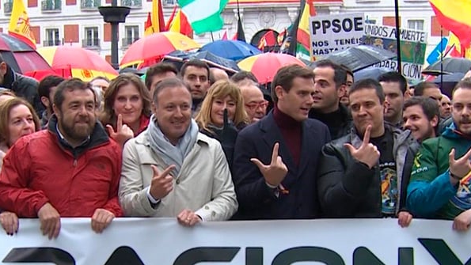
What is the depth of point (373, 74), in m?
8.762
